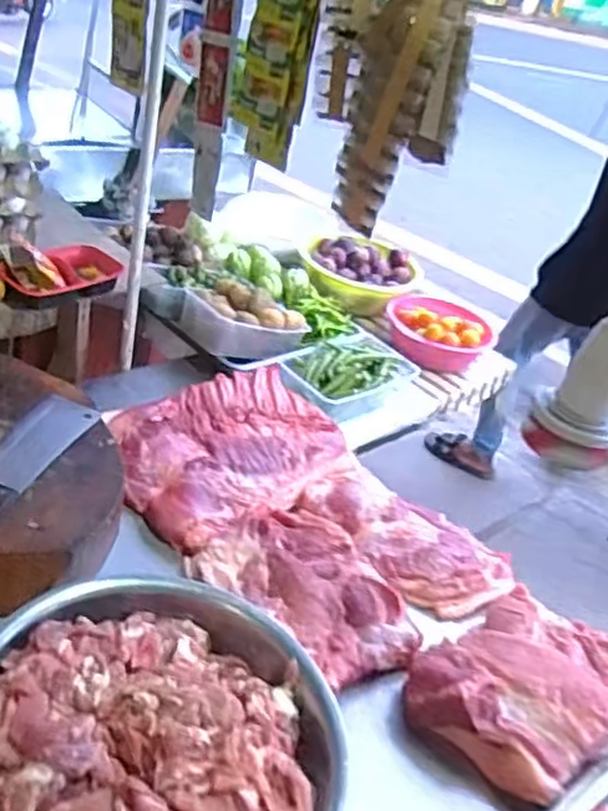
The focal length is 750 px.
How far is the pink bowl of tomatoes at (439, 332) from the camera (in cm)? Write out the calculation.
Opposite edges: (384, 312), (492, 345)
Physical size ≈ 24.9 cm
Apparent size = sqrt((492 - 384)^2 + (345 - 312)^2) = 113 px
Depth = focal length * physical size / apparent size = 750 * 24.9 / 113 = 165.3 cm
